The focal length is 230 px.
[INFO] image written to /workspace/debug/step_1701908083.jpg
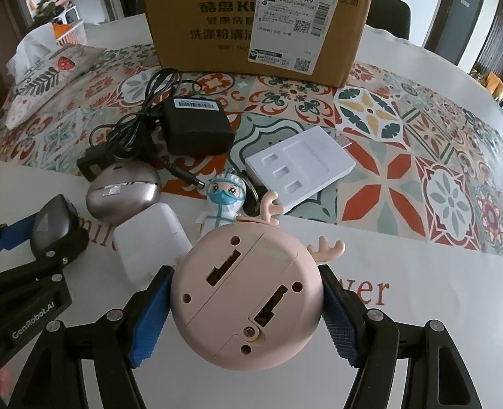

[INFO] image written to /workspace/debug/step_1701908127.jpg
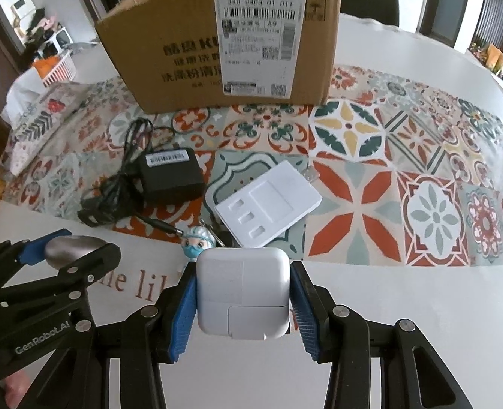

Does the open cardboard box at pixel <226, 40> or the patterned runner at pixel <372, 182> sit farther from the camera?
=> The patterned runner.
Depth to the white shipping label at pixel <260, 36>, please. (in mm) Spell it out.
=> One hundred sixty-seven millimetres.
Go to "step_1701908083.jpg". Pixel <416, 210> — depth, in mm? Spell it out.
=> One hundred sixty-nine millimetres.
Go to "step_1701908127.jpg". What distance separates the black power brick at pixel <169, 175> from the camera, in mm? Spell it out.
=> One hundred eighty-three millimetres.
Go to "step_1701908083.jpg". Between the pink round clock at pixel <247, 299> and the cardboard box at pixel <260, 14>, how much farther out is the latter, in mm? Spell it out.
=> Eighty millimetres.
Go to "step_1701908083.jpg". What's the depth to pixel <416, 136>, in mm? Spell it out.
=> Two hundred fourteen millimetres.
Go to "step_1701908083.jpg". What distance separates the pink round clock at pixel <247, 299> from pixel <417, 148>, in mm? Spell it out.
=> Two hundred forty-four millimetres.
